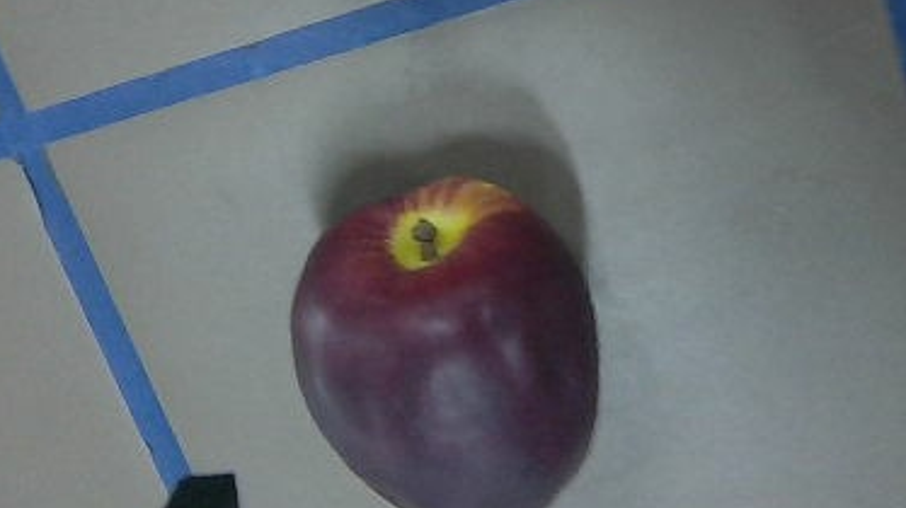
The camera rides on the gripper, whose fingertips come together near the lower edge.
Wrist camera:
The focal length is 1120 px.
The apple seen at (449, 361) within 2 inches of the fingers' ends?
nope
